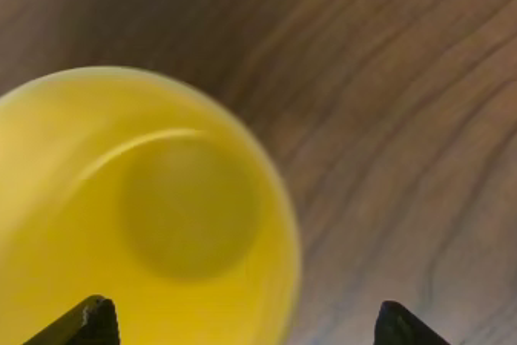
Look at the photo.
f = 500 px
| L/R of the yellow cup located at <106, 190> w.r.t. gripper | left |
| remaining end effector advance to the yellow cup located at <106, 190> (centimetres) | 8.0 |
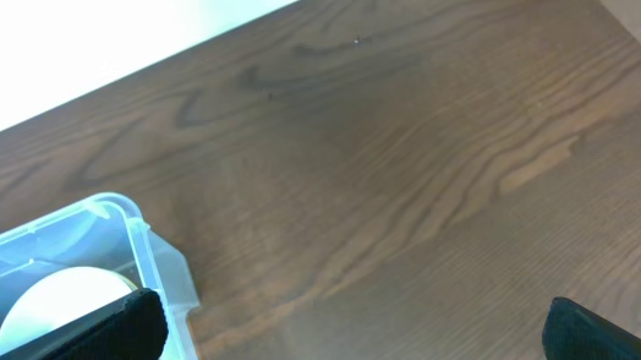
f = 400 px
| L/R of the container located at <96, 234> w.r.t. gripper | left |
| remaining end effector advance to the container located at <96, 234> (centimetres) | 20.4 |
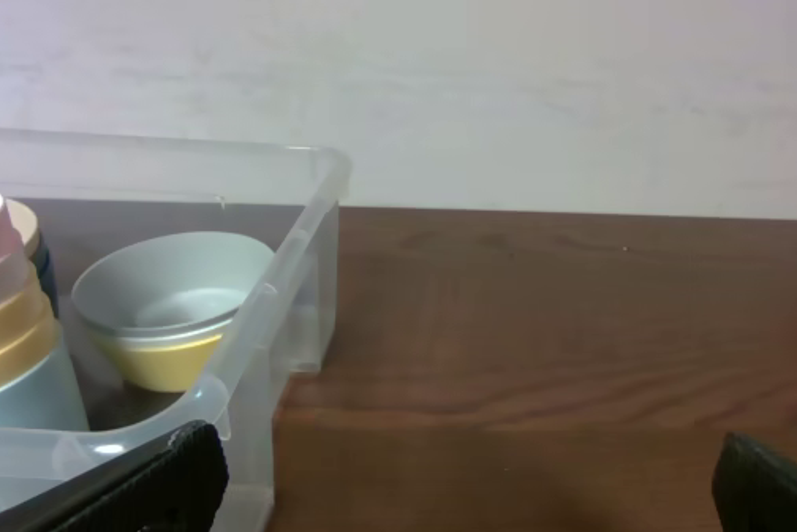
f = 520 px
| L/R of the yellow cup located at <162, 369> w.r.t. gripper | left |
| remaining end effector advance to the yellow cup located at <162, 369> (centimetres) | 17.9 |
